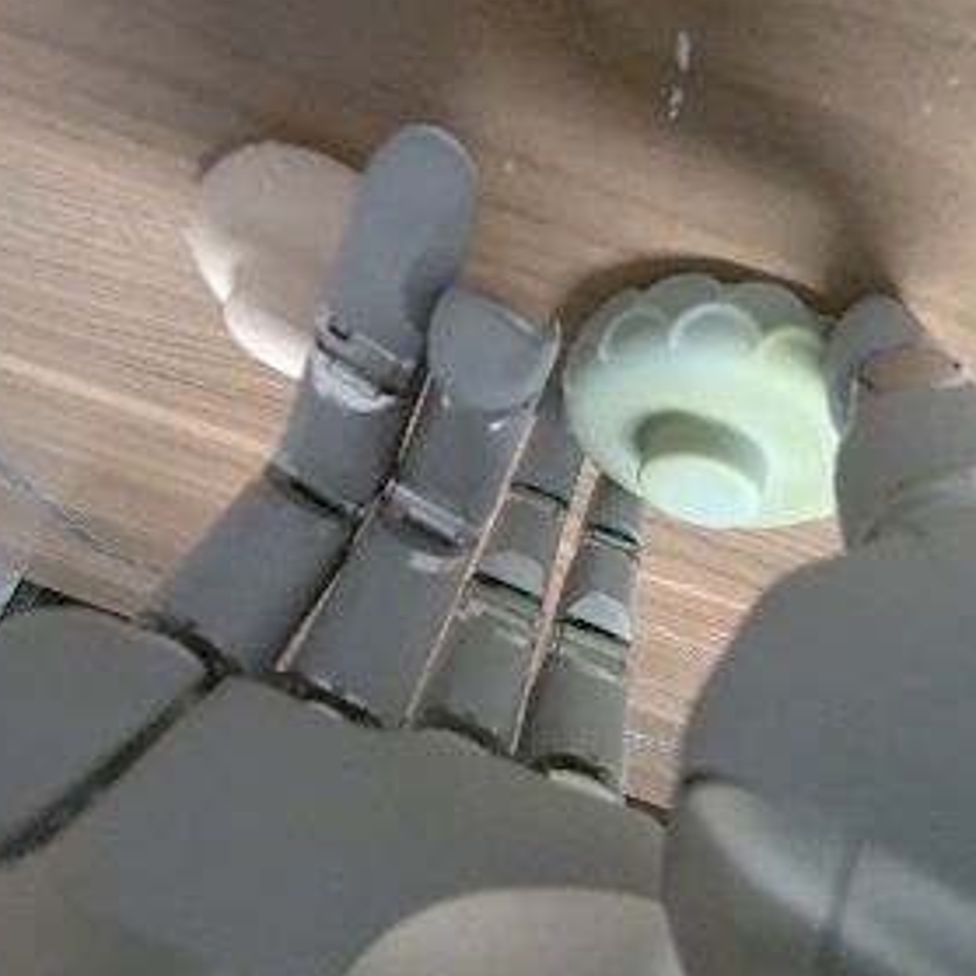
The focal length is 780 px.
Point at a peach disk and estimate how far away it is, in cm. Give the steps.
Location: (267, 229)
Edge pixels: (229, 331), (291, 145)
Apparent size = sqrt((291 - 229)^2 + (331 - 145)^2) = 196 px
Actual size ≈ 3.5 cm
Depth = focal length * actual size / apparent size = 780 * 3.5 / 196 = 13.9 cm
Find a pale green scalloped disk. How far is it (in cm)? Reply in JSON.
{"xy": [697, 404], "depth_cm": 13.3}
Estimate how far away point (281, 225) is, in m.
0.143
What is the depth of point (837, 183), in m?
0.117
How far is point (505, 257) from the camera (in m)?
0.153
